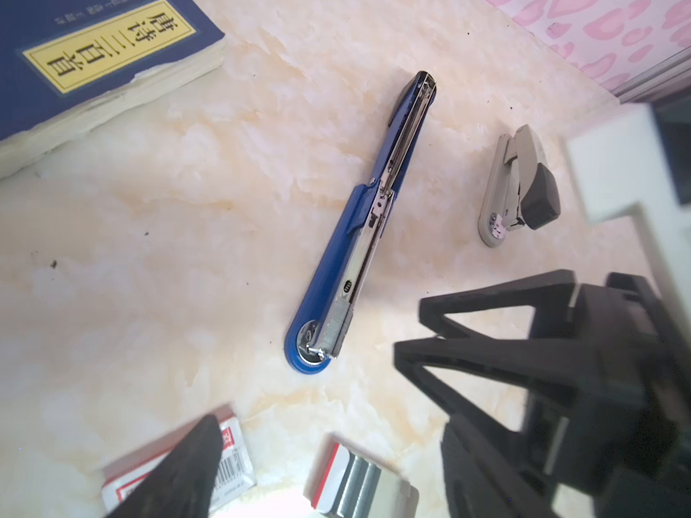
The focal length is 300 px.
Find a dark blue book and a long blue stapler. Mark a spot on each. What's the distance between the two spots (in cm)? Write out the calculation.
Dark blue book: pixel (28, 72), depth ≈ 16.1 cm
Long blue stapler: pixel (362, 221), depth ≈ 23.4 cm
Gap in the image plane ≈ 19.9 cm
Depth gap = 23.4 − 16.1 = 7.3 cm
Distance = √(gap in the image plane² + depth gap²) = √(19.9² + 7.3²) = 21.2 cm
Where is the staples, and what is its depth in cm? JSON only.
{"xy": [358, 490], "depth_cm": 21.1}
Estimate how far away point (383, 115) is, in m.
0.300
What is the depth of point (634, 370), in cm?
9.7
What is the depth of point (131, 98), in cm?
18.8
